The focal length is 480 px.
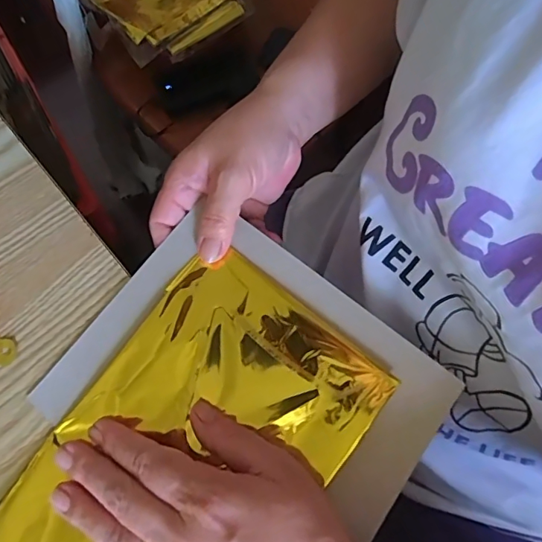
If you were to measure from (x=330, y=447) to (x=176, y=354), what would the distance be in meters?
0.099

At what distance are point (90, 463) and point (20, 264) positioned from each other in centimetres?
13.2

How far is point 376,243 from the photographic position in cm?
32.9

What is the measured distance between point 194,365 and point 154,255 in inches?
2.82

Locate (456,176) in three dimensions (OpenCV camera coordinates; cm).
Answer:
(8.2, -4.3, 21.7)

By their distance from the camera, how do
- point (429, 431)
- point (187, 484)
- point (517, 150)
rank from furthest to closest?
1. point (429, 431)
2. point (187, 484)
3. point (517, 150)

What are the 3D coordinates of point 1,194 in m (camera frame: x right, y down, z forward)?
(-0.187, -0.053, 0.315)

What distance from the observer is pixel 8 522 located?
0.264 meters

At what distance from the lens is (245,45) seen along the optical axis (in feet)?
2.413

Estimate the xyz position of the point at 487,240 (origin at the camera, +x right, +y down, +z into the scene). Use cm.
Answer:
(9.4, -1.5, 21.6)

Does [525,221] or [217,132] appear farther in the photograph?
[217,132]

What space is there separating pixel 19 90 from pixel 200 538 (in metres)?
0.643

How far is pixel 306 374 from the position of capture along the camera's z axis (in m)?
0.286

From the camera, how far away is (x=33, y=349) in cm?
29.0

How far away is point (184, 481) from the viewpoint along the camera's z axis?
0.784 ft

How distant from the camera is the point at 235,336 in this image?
11.55 inches

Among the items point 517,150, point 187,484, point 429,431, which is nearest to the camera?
point 517,150

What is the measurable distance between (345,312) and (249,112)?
13.7cm

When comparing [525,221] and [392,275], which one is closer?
[525,221]

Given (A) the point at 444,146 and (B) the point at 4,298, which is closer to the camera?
(A) the point at 444,146

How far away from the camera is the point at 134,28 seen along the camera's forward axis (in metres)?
0.659

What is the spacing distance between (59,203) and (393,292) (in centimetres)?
23.3

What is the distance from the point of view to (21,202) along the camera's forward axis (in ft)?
1.028
